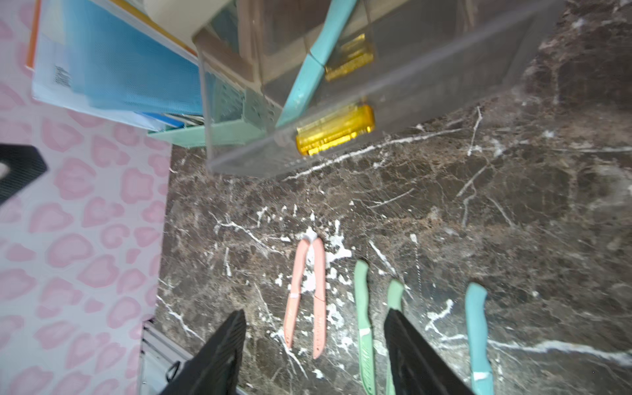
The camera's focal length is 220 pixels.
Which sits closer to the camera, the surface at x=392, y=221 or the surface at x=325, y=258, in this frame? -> Pretty sure it's the surface at x=392, y=221.
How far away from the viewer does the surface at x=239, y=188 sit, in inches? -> 18.4 in or so.
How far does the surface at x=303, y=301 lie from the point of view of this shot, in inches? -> About 14.4 in.
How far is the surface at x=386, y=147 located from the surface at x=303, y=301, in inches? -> 10.2 in or so.
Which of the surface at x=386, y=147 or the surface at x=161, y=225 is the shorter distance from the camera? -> That would be the surface at x=386, y=147.
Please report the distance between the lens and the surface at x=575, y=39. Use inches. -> I'd estimate 8.9 in.
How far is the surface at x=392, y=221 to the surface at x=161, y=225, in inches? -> Estimated: 25.9 in.
